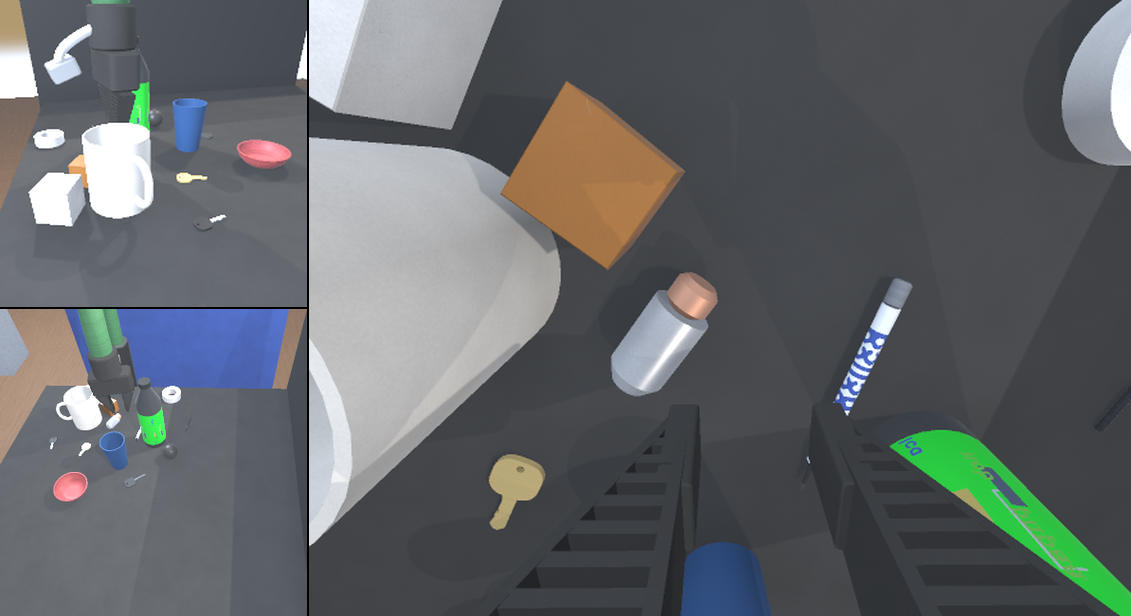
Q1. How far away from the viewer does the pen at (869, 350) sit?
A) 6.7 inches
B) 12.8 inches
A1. A)

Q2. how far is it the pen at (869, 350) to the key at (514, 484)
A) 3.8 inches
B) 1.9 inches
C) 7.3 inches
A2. C)

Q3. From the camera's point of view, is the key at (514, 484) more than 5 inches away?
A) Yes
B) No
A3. A)

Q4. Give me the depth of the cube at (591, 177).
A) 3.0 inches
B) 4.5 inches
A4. B)

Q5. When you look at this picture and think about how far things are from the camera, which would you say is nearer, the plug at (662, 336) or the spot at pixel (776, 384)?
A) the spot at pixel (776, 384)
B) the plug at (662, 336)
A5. B)

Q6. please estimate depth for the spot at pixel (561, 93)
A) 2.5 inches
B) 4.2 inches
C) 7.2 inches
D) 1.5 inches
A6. B)

